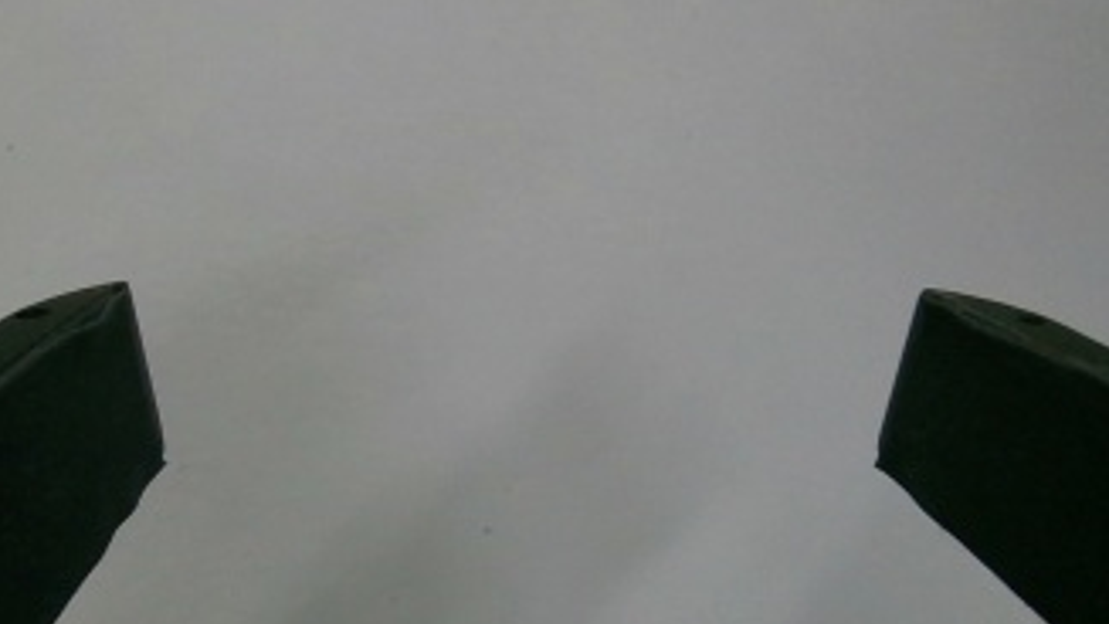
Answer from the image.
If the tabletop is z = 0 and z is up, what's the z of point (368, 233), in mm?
Its height is 0 mm.
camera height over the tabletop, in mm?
It's 155 mm up.
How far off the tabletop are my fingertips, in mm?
The tips are 62 mm up.
